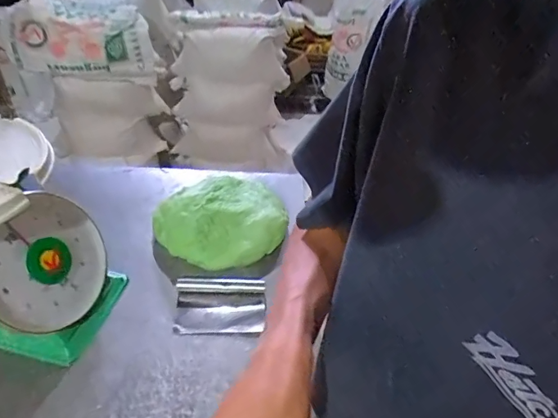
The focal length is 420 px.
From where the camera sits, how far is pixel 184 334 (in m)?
0.659

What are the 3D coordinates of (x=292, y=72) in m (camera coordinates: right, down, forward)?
(0.081, -0.844, 2.578)

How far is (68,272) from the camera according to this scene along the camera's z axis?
2.072 feet

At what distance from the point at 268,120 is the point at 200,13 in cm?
48.4

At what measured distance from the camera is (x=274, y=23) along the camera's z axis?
1506 mm

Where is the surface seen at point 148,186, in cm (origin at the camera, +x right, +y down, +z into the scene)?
(-28.3, -4.9, 90.4)

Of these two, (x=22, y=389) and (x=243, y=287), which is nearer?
(x=22, y=389)

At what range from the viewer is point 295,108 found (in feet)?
8.769

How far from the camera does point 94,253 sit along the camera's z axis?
67.8cm

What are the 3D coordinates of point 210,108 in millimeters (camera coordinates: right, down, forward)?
(-256, -378, 1567)

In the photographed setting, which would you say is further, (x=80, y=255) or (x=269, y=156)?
(x=269, y=156)

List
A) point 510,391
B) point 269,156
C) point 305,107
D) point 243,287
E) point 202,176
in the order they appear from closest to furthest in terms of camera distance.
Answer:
1. point 510,391
2. point 243,287
3. point 202,176
4. point 269,156
5. point 305,107

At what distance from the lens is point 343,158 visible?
334 millimetres

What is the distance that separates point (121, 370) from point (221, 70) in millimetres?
1152

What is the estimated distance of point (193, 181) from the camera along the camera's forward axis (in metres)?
0.970

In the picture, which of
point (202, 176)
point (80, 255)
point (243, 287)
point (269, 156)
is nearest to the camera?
point (80, 255)

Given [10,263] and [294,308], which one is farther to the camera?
[10,263]

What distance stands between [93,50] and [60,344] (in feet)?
3.273

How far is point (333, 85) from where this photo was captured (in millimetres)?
2833

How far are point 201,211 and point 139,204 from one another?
0.161 metres

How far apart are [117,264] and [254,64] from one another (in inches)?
41.98

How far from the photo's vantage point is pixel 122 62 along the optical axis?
4.488 feet

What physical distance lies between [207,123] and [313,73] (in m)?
1.348
